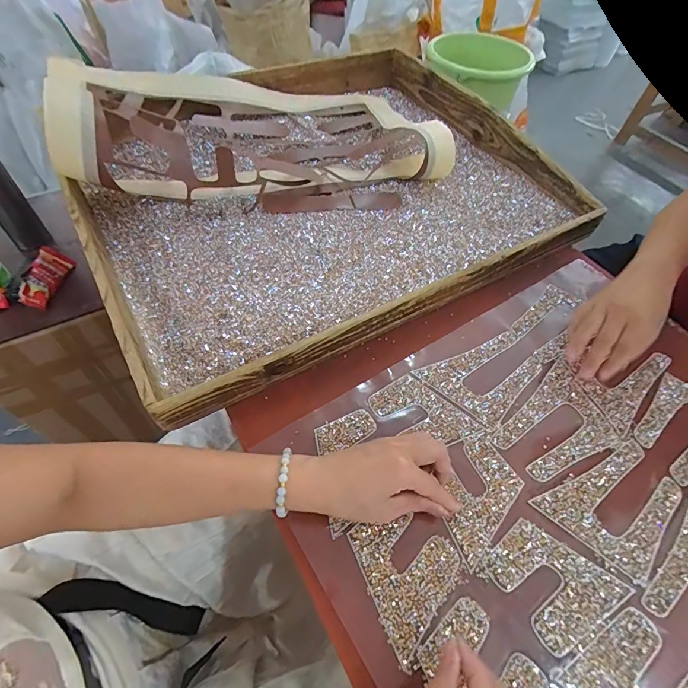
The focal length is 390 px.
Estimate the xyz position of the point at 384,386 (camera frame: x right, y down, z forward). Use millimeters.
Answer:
(48, 51, 466)

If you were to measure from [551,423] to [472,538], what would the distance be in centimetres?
16.7

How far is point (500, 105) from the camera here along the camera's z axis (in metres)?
1.122

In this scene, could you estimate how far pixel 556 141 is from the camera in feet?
7.442

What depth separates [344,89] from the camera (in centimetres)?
83.6

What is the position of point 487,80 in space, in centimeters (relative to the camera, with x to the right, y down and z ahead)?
(38.6, -70.6, 104.0)

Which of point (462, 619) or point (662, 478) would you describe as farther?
point (662, 478)

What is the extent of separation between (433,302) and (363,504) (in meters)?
0.280

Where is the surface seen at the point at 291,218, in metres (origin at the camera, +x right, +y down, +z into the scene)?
(-0.082, -0.196, 0.605)

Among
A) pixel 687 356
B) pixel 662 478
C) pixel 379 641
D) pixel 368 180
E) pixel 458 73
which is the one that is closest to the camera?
pixel 379 641

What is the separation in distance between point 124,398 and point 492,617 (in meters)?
0.838

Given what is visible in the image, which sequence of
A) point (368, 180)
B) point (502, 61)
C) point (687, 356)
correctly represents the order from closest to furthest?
point (687, 356) → point (368, 180) → point (502, 61)

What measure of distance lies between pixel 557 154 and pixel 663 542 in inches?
97.64

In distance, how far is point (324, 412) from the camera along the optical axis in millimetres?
441

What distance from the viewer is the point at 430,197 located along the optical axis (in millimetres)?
653

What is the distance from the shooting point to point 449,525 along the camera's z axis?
1.243ft

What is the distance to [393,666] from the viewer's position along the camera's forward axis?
0.317m

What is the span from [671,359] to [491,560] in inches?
14.32

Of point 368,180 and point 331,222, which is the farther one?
point 368,180

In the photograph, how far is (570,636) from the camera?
1.091ft

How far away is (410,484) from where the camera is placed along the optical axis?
351 mm

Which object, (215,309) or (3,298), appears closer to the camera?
(215,309)

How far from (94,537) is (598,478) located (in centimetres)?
53.6
